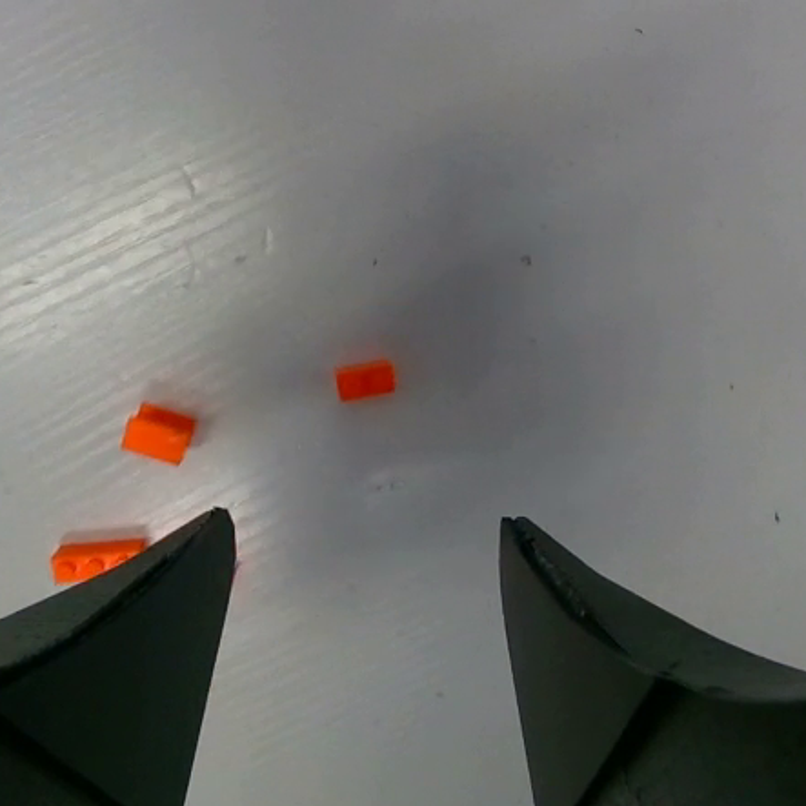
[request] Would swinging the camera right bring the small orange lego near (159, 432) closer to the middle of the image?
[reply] No.
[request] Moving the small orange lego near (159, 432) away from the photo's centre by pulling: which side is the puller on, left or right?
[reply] Left.
